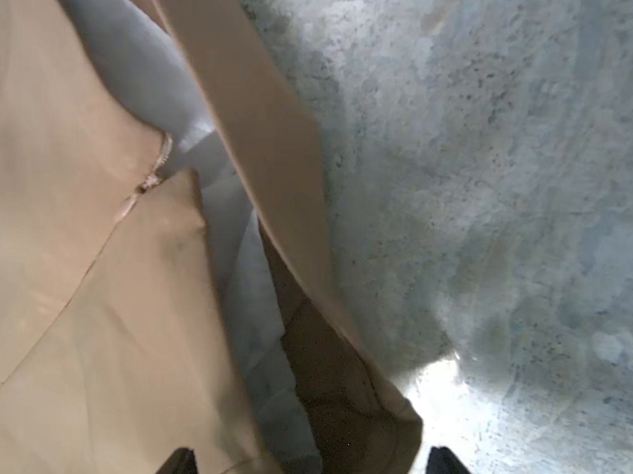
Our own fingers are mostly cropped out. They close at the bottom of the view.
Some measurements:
L/R offset to the tan cloth at (x=60, y=308) from the tips? Report lengths in inches.
=> left 4.2
How much more must the gripper move forward for its fingers to be level with the tan cloth at (x=60, y=308)? Report lengths in inches. Number only.
=> 3.0
